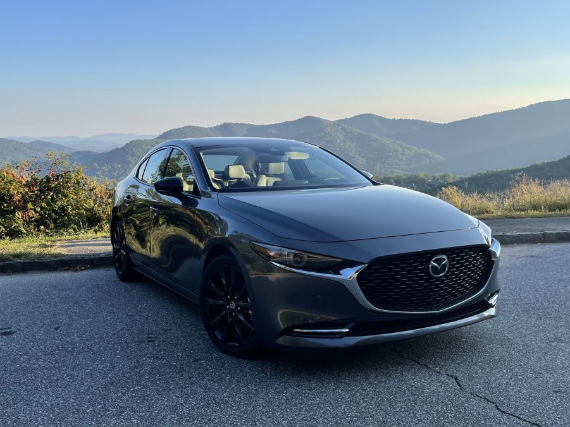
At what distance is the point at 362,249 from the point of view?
10.1 feet

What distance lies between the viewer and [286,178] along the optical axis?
4.67 meters

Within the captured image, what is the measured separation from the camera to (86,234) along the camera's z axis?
9867 millimetres

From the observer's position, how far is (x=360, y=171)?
5195mm

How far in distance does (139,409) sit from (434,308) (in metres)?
1.89

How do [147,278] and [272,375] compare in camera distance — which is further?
[147,278]

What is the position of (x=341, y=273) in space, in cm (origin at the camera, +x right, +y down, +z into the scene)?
(34, 36, 303)

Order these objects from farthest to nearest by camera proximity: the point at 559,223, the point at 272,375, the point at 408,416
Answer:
the point at 559,223 → the point at 272,375 → the point at 408,416

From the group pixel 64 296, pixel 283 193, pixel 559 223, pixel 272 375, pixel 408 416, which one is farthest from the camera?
pixel 559 223

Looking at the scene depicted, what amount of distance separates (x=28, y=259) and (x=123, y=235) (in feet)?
6.80

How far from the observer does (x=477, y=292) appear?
3.48 meters

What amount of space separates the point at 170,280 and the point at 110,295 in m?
1.23

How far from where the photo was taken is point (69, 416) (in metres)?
2.79

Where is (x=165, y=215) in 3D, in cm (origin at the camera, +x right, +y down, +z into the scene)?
(-108, 1, 461)

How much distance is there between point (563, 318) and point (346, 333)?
2.47m

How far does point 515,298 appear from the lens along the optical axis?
509cm

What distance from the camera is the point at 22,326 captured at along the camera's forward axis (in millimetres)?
4430

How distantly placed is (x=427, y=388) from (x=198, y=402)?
1367mm

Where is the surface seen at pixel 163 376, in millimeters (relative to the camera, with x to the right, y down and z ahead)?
(-792, 1063, 3316)

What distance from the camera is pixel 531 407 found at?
2805 mm

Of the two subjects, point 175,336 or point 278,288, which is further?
point 175,336

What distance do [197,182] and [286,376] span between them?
1848 mm
